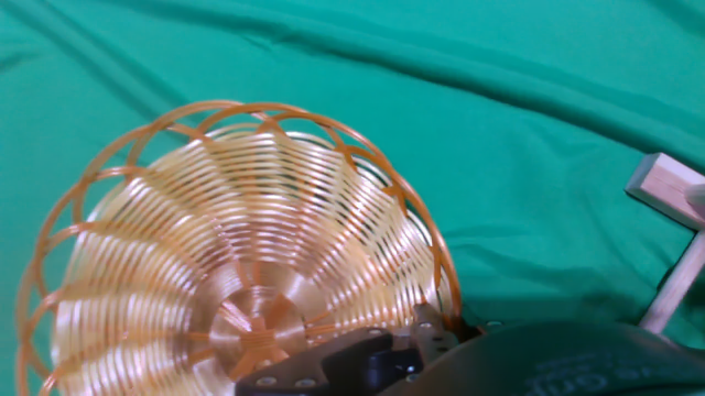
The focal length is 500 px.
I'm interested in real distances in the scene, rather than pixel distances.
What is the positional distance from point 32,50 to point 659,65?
12.76 inches

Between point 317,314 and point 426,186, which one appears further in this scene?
point 426,186

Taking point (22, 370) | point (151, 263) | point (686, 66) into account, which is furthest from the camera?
point (22, 370)

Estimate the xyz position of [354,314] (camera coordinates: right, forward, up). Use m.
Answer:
(-0.002, 0.213, -0.049)

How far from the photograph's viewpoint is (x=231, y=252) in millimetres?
221

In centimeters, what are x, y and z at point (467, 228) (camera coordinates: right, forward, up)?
(5.4, 24.8, -1.4)

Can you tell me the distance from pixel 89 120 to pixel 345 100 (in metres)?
0.139

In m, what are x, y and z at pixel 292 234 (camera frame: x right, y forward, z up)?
(-0.029, 0.218, -0.015)

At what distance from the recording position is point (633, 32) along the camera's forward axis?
0.241m

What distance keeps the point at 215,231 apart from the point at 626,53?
0.210m

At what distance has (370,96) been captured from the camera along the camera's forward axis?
25.4 centimetres

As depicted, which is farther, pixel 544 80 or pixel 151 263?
pixel 544 80

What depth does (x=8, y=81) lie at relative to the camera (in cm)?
27.4

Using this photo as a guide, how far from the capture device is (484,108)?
248 millimetres

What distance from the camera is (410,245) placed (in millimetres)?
203

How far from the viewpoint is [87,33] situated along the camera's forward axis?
0.269 metres

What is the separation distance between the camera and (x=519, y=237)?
0.246m

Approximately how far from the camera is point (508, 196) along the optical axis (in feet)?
0.808

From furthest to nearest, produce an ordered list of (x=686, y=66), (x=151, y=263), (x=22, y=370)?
(x=22, y=370) → (x=686, y=66) → (x=151, y=263)

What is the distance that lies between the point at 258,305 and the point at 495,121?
5.65 inches

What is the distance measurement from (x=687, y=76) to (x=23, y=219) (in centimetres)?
34.9

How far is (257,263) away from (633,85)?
0.646 ft

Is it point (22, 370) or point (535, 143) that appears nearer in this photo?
point (535, 143)
